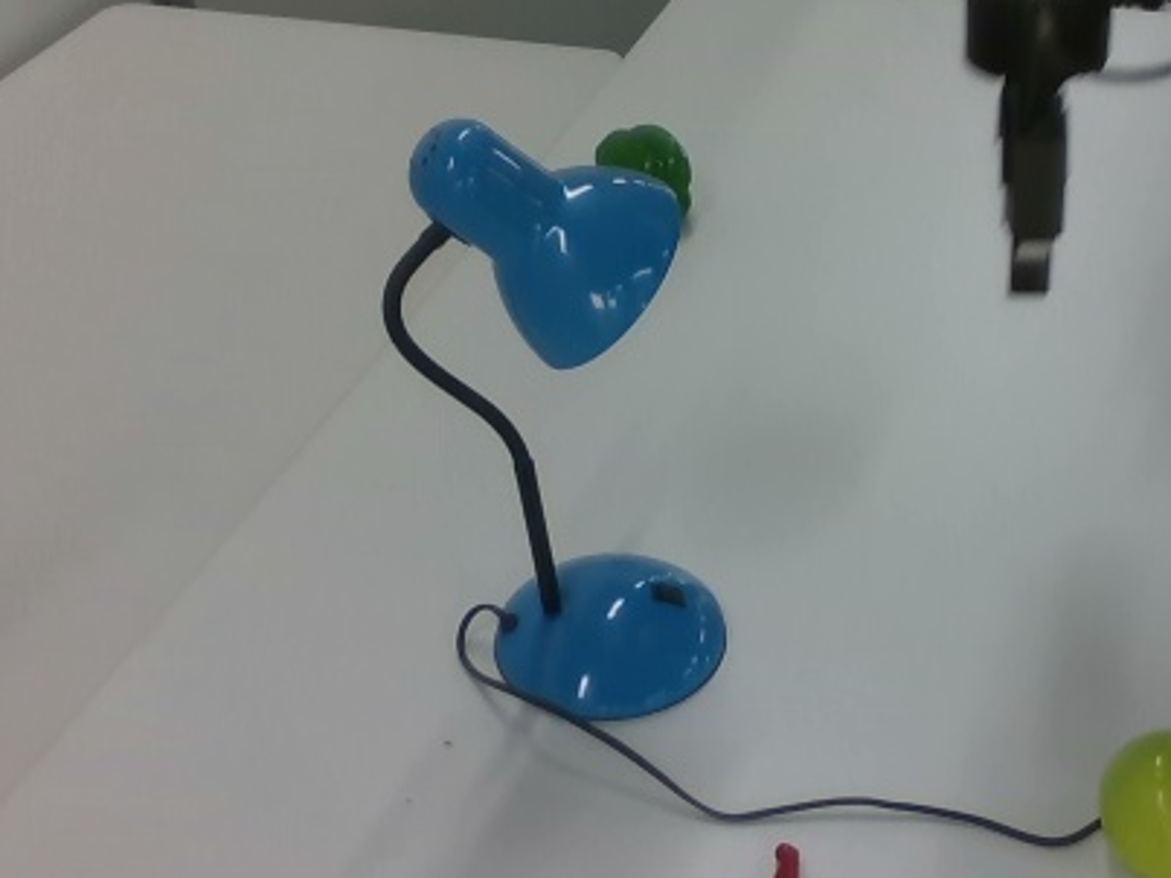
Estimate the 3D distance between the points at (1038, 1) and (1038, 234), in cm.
12.0
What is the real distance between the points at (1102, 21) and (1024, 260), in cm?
12.6
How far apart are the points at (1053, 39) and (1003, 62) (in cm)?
2.7
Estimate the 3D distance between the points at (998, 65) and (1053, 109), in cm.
3.6
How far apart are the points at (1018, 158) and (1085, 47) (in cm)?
6.6
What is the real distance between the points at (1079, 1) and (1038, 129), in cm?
6.5
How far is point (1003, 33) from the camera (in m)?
0.89
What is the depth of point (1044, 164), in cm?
88.6
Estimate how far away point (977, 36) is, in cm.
90.2
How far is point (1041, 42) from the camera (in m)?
0.88
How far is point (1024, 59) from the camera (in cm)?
89.1
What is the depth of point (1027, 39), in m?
0.89
